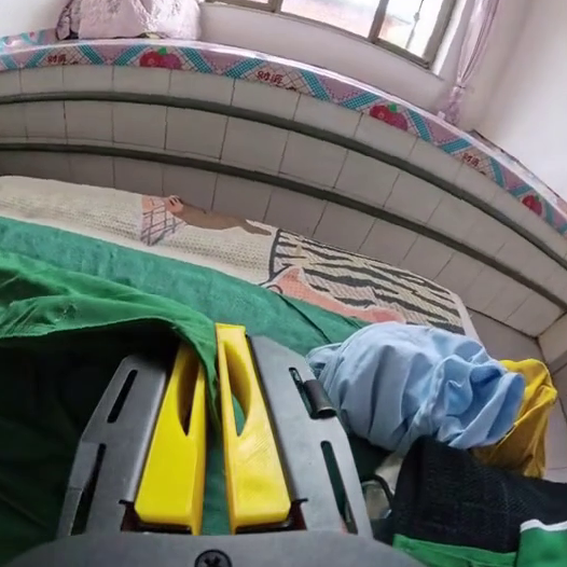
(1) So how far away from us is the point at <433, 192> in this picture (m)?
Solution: I'd say 1.285m.
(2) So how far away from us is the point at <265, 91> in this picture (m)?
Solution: I'd say 1.048m.
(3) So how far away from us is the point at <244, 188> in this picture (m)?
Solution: I'd say 1.313m.
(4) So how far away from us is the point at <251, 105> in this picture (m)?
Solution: I'd say 1.083m.
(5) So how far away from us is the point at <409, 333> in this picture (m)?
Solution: I'd say 0.496m.
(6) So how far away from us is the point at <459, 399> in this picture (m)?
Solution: I'd say 0.377m.
